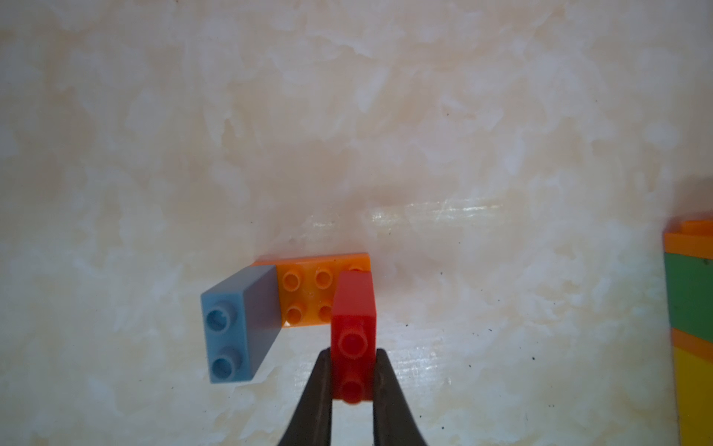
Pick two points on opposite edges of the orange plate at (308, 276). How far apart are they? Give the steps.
Real size: about 3.1 cm
Edges: (310, 257), (315, 324)
Size in the image = sqrt((315 - 310)^2 + (324 - 257)^2) = 67 px
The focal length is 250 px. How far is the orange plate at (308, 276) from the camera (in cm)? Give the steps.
Depth = focal length * real size / size in the image = 250 * 3.1 / 67 = 11.6 cm
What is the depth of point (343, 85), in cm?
13.1
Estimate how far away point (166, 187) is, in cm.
13.6
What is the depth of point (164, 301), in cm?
13.9
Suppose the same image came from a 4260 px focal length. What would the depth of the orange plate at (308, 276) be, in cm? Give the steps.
Depth = focal length * real size / size in the image = 4260 * 3.1 / 67 = 197.1 cm
